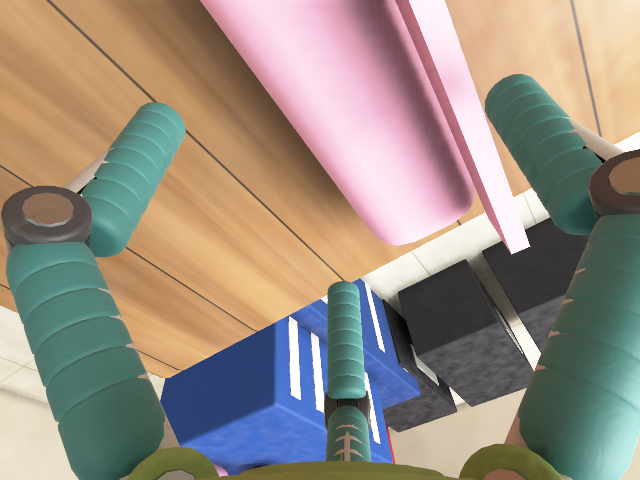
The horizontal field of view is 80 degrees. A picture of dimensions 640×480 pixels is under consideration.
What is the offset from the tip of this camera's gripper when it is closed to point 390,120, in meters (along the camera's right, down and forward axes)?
(0.022, -0.029, 0.020)

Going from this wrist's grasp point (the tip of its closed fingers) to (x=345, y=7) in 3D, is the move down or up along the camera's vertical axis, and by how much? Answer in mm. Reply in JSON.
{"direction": "up", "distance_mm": 57}

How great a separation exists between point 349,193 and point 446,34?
8.3 cm

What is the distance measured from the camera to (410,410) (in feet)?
5.35

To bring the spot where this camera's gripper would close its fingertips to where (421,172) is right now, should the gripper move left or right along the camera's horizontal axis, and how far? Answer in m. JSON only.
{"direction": "right", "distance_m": 0.039}

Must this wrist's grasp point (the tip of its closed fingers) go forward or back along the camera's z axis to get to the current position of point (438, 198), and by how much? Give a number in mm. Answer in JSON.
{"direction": "forward", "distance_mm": 48}

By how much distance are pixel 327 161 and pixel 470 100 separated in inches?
2.53

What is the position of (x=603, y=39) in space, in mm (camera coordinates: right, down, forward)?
(136, -96, 184)

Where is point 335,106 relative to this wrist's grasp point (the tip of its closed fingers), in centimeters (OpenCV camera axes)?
(0.0, -3.3, 1.5)

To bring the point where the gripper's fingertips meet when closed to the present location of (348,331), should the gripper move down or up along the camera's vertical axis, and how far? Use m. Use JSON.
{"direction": "down", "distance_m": 0.052}

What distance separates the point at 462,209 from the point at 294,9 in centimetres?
11.6

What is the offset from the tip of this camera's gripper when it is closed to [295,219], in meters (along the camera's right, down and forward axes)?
(-0.021, 0.004, 0.113)

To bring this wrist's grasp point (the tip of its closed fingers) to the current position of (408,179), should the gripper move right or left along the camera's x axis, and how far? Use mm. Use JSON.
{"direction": "right", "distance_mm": 33}

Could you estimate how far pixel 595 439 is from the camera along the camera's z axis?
0.160 ft

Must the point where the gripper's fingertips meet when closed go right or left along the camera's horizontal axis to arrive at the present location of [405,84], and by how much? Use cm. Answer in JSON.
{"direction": "right", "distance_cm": 2.6}

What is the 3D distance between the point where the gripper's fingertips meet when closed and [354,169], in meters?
0.04

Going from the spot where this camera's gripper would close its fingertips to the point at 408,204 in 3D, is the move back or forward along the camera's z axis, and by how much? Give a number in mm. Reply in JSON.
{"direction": "forward", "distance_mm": 48}

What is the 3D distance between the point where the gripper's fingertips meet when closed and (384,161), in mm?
42

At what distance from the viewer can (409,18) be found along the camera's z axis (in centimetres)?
11.3

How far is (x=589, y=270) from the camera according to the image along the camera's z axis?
6.1cm
